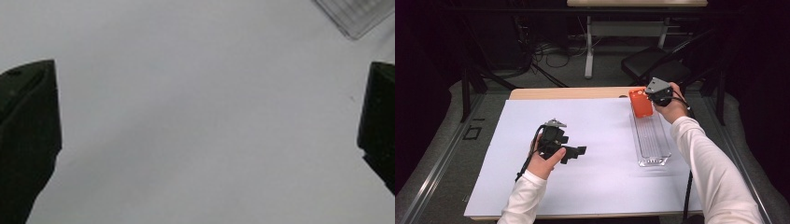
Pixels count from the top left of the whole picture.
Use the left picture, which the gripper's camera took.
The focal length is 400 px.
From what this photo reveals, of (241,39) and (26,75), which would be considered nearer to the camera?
(26,75)

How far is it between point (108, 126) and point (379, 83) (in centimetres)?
16.8

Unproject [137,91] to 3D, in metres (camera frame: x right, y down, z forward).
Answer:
(-0.038, -0.013, 0.245)

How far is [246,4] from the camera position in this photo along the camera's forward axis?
11.75 inches

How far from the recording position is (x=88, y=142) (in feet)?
0.737

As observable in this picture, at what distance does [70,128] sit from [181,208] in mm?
78

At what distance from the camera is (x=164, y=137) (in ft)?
0.788

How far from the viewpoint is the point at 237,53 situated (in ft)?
0.915

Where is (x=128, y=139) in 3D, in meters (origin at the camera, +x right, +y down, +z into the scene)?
(-0.041, 0.016, 0.233)

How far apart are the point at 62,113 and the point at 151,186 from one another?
0.066 metres

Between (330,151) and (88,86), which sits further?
(330,151)

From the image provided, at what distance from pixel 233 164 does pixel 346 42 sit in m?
0.147

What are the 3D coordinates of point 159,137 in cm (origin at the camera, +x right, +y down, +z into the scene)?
(-2.3, 1.5, 23.9)

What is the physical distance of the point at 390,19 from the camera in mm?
342

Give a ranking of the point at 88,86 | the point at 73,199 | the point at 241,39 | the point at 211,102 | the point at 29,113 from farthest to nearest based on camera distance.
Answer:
the point at 241,39, the point at 211,102, the point at 88,86, the point at 73,199, the point at 29,113

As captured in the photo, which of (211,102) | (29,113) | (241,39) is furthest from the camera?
(241,39)

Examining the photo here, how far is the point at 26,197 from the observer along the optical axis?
8.2cm

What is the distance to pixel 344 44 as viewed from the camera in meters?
0.314

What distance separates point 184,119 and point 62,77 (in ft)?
0.257

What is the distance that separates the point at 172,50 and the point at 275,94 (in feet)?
0.256

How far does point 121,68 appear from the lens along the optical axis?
0.248 meters

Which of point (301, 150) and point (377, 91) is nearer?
point (377, 91)

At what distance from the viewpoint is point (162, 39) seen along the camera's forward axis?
0.869 ft
